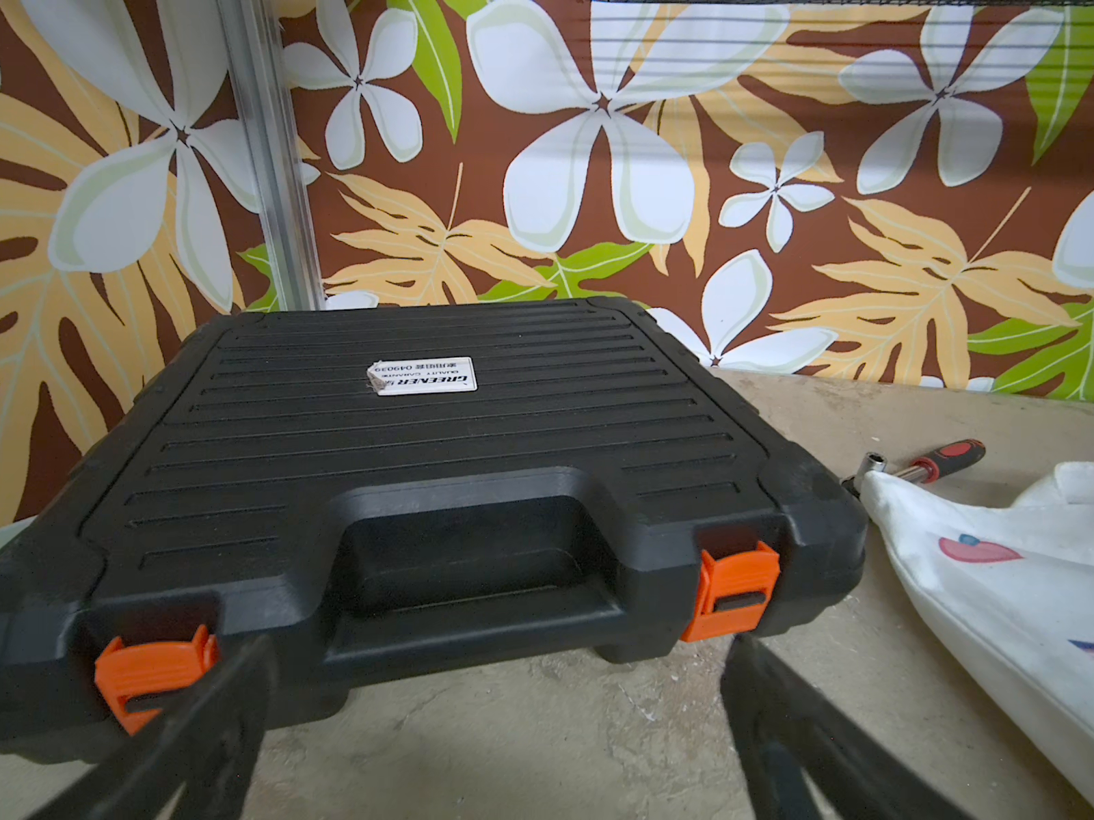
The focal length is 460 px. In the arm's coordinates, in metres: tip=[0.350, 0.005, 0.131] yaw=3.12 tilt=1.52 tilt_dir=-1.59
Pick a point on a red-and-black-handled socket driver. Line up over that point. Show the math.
Red-and-black-handled socket driver: at (922, 460)
Going straight down, the gripper lands at: (497, 771)
Error right in the image ≈ 0.307 m
Error up in the image ≈ 0.212 m
Image right, in the arm's axes = (cos(yaw), sin(yaw)) = (cos(3.12), sin(3.12)) = (-1.000, 0.022)
Image up, in the arm's axes = (-sin(yaw), cos(yaw)) = (-0.022, -1.000)
Move = error right × image right + error up × image up = 0.307 × (-1.000, 0.022) + 0.212 × (-0.022, -1.000) = (-0.312, -0.205) m
Target = tip + move = (0.350, 0.005) + (-0.312, -0.205) = (0.038, -0.200) m
Distance to move = √((-0.312)² + (-0.205)²) = 0.373 m
Lined up before the move (within 0.02 m)? 0.373 ≥ 0.02, so no
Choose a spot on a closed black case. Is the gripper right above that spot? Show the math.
Closed black case: at (418, 460)
Going straight down, the gripper lands at: (497, 771)
Error right in the image ≈ -0.039 m
Error up in the image ≈ 0.118 m
Image right, in the arm's axes = (cos(yaw), sin(yaw)) = (cos(3.12), sin(3.12)) = (-1.000, 0.022)
Image up, in the arm's axes = (-sin(yaw), cos(yaw)) = (-0.022, -1.000)
Move = error right × image right + error up × image up = -0.039 × (-1.000, 0.022) + 0.118 × (-0.022, -1.000) = (0.036, -0.119) m
Target = tip + move = (0.350, 0.005) + (0.036, -0.119) = (0.386, -0.114) m
Distance to move = √(0.036² + (-0.119)²) = 0.124 m
Lined up (within 0.02 m)? 0.124 ≥ 0.02, so no
